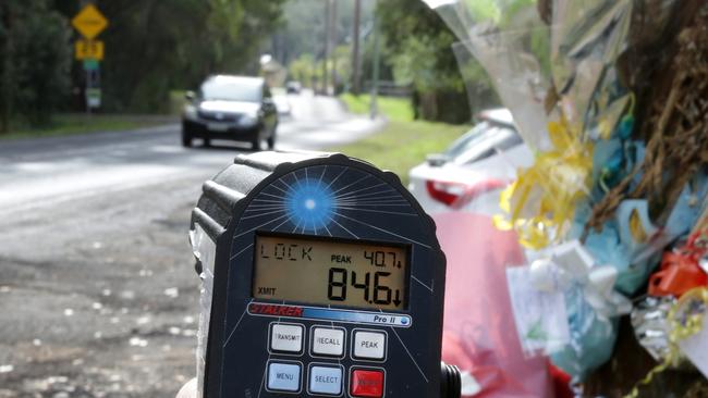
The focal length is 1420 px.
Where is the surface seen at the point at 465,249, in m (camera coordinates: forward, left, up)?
(4.48, -0.35, -0.16)

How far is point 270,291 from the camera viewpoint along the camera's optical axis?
159 centimetres

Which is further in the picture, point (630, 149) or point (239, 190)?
point (630, 149)

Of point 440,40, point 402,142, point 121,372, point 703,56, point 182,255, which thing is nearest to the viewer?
point 703,56

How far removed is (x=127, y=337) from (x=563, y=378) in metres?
3.34

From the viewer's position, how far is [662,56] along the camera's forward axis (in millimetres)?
4039

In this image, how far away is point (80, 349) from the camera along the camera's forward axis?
679 cm

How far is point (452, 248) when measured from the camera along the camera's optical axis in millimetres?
4500

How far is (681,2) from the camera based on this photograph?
13.1 ft

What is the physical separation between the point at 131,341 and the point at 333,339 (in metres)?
5.59

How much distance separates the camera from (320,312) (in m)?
1.59

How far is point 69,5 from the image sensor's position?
4988 cm

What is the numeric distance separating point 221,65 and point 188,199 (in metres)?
52.9

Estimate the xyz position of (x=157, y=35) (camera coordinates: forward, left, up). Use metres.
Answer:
(52.22, 7.23, 6.03)

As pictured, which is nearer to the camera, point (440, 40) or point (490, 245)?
point (490, 245)

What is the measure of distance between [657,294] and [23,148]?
79.8 feet

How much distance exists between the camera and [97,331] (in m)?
7.30

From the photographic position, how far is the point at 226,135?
2891 centimetres

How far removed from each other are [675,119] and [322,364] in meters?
2.59

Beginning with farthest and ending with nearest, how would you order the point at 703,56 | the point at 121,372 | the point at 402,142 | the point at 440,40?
the point at 402,142
the point at 440,40
the point at 121,372
the point at 703,56

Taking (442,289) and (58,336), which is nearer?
(442,289)

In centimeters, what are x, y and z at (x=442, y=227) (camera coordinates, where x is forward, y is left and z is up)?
(460, -29, -9)

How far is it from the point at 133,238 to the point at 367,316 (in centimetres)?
1046
